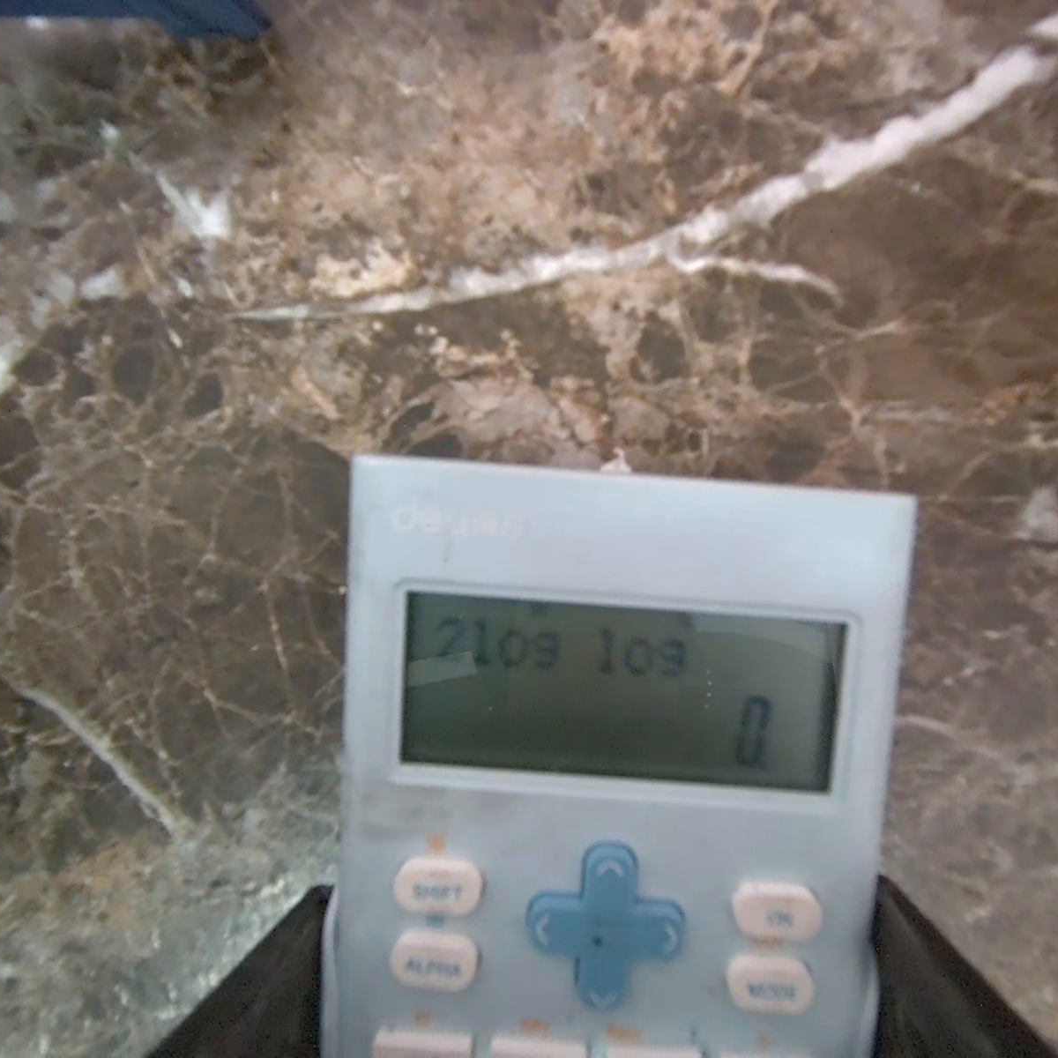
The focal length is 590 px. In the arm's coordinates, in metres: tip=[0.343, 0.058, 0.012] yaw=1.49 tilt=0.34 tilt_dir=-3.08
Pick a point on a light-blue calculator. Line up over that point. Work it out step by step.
Light-blue calculator: pixel (617, 540)
Spot straight below the gripper: (581, 869)
Error right in the picture ≈ 0.005 m
Error up in the picture ≈ 0.051 m
Picture right, in the arm's axes = (cos(yaw), sin(yaw)) = (cos(1.49), sin(1.49)) = (0.081, 0.997)
Picture up, in the arm's axes = (-sin(yaw), cos(yaw)) = (-0.997, 0.081)
Move = error right × picture right + error up × picture up = 0.005 × (0.081, 0.997) + 0.051 × (-0.997, 0.081) = (-0.050, 0.009) m
Goal = tip + move = (0.343, 0.058) + (-0.050, 0.009) = (0.293, 0.067) m
Length of the move = √((-0.050)² + 0.009²) = 0.051 m
Lined up already (within 0.02 m)? 0.051 ≥ 0.02, so no
